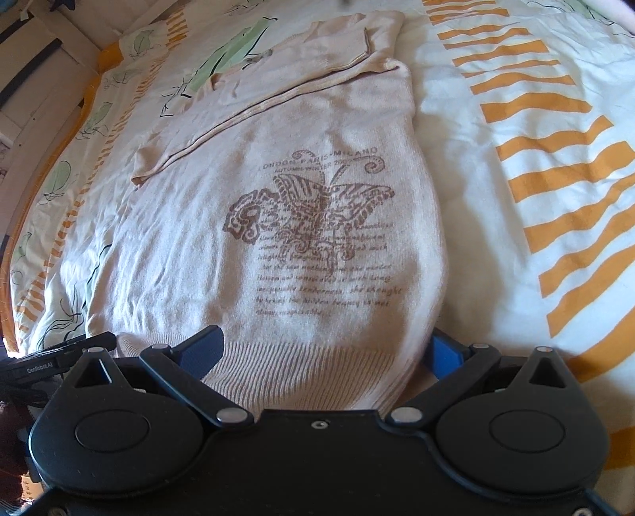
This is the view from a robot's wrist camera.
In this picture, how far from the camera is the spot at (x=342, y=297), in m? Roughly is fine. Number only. 0.15
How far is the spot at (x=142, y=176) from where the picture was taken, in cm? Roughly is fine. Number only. 36
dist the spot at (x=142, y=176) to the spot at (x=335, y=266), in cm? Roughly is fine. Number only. 35
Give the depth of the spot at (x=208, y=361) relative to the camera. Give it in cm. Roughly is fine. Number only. 11
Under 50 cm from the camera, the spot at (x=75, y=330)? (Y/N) Y
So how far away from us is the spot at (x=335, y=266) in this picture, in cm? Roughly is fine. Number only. 16
